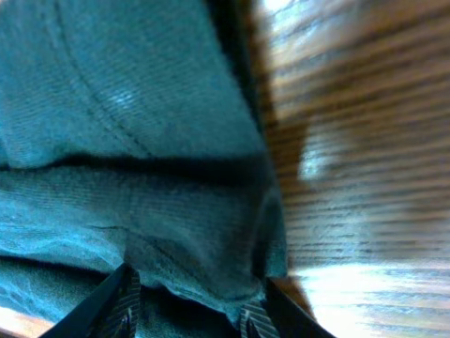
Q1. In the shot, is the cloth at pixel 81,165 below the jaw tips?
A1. No.

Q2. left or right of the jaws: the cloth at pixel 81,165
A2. Left.

